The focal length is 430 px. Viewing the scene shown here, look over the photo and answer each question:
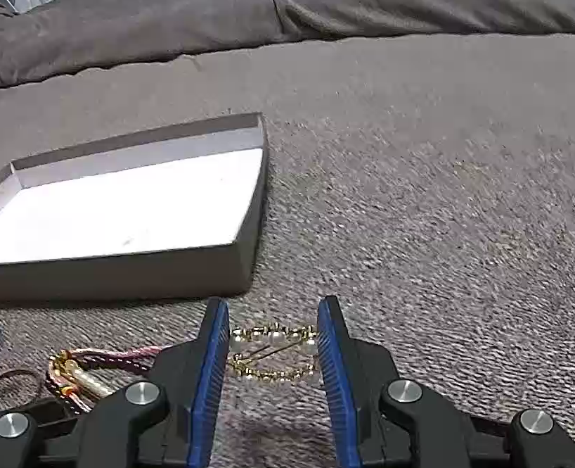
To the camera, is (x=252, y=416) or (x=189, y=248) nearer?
(x=252, y=416)

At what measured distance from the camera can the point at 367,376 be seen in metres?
0.088

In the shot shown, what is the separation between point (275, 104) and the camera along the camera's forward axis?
0.486 metres

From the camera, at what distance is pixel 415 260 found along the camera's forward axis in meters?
0.244

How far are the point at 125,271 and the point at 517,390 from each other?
0.692 feet

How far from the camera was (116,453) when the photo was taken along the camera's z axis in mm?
62

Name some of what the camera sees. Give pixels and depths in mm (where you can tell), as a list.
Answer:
- grey bedspread (485, 182): 296 mm
- open shallow box (106, 270): 233 mm
- gold-and-pearl bracelet (274, 352)

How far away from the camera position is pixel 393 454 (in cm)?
6.7

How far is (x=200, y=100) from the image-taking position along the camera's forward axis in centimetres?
54.2

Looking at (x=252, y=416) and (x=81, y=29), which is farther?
(x=81, y=29)

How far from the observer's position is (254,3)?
0.738 meters

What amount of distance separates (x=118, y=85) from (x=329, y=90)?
15.64 inches

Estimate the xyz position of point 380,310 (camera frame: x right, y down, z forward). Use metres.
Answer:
(0.047, 0.039, 0.215)

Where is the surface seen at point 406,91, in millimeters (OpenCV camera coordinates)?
(141, -165, 474)

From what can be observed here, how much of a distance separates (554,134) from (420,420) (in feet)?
1.222

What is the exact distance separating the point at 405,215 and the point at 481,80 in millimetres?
306

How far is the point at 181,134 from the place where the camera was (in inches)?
15.15

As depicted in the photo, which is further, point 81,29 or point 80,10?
point 80,10
